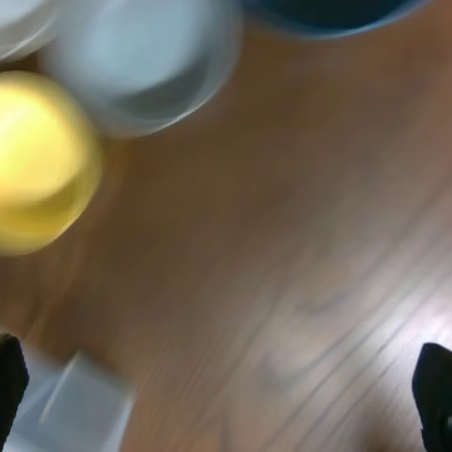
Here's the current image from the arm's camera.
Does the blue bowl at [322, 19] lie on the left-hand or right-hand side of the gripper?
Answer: right
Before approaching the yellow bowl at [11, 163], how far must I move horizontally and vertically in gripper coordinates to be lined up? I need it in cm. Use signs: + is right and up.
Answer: (-17.2, -2.4)
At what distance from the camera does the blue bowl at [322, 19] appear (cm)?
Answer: 28.2
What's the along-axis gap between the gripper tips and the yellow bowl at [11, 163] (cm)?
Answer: 25.9
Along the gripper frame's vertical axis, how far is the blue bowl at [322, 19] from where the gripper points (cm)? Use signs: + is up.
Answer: 8.4
